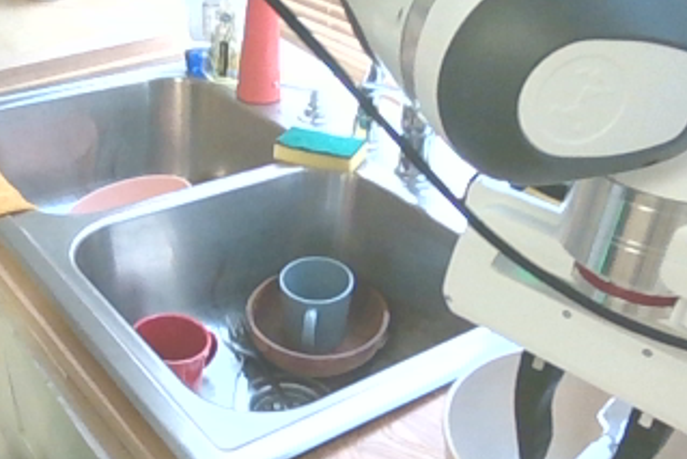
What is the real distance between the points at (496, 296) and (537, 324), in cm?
2.8
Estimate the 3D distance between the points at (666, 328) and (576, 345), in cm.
4.9
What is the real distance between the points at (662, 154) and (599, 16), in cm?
6.8
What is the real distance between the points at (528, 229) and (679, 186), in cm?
9.5
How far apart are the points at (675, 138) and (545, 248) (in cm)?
12.4
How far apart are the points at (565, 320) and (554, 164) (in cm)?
14.9
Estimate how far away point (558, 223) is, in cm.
43.7
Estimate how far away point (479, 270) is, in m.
0.479
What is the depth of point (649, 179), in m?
0.362
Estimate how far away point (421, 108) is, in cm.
35.6
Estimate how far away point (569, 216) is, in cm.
40.9
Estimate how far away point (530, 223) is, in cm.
44.4
